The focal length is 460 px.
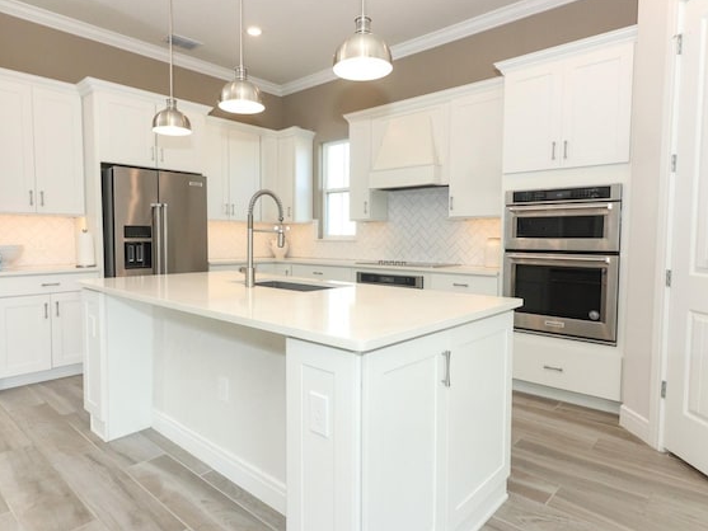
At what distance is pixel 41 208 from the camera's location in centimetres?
380

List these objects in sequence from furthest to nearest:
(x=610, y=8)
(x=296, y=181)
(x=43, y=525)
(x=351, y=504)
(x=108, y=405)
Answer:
(x=296, y=181), (x=610, y=8), (x=108, y=405), (x=43, y=525), (x=351, y=504)

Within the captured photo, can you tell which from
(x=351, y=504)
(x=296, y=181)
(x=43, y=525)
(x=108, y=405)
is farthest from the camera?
(x=296, y=181)

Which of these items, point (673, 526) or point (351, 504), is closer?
point (351, 504)

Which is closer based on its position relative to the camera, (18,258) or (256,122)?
(18,258)

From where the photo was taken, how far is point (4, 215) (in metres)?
3.85

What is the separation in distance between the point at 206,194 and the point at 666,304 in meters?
3.95

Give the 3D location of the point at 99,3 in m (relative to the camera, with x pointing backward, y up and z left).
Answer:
(-3.77, 2.20, 2.13)

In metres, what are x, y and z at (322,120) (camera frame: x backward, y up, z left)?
(-5.53, 1.77, 0.39)

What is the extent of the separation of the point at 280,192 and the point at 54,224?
2.40 meters

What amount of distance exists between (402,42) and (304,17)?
1.08m

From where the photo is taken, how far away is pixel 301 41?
453 cm

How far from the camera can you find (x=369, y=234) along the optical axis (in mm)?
5149

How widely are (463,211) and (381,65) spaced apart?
7.37 ft

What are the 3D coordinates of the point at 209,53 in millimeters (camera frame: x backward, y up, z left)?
(-4813, 2248, 1539)

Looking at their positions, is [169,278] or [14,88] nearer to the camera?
[169,278]

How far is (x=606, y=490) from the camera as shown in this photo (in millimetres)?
2192

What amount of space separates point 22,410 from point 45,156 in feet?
6.81

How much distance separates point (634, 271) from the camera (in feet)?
9.46

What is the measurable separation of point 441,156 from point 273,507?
3147 mm

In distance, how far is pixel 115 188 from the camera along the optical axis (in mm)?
3897

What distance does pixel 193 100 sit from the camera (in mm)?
5074

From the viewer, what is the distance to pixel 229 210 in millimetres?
5149
